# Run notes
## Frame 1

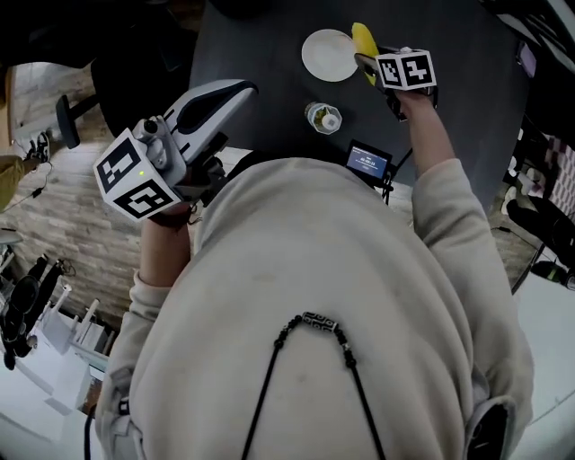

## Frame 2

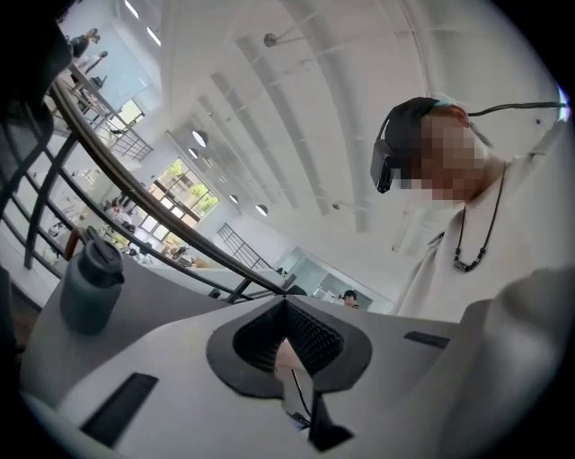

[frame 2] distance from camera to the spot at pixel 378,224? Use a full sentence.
Along the camera's viewing axis, the spot at pixel 378,224 is 8 ft out.
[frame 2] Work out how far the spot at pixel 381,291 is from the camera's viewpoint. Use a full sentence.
The range from the camera to the spot at pixel 381,291 is 9 ft.
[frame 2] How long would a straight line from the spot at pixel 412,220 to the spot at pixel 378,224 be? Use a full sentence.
The vector from the spot at pixel 412,220 to the spot at pixel 378,224 has a length of 2 ft.
